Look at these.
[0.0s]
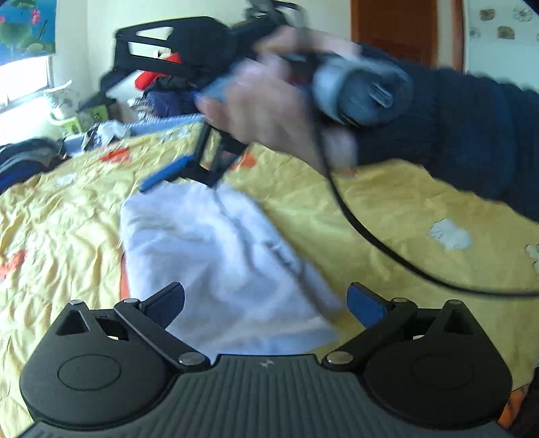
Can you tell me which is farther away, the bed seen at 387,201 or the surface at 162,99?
surface at 162,99
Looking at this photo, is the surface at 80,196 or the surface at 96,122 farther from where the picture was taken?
surface at 96,122
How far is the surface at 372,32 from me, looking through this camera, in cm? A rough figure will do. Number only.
160
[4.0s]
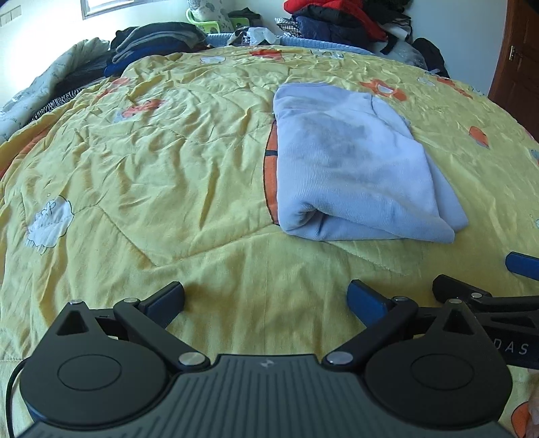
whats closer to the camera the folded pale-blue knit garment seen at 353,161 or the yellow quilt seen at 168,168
folded pale-blue knit garment
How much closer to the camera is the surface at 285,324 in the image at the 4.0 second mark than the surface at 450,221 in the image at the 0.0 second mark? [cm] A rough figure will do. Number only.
14
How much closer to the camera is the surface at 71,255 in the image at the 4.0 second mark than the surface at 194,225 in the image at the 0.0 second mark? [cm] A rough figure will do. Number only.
11
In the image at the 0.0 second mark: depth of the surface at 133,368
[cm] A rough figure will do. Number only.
5
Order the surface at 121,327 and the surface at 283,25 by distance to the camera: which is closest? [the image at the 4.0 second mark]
surface at 121,327
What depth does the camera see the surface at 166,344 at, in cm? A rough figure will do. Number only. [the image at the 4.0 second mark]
7
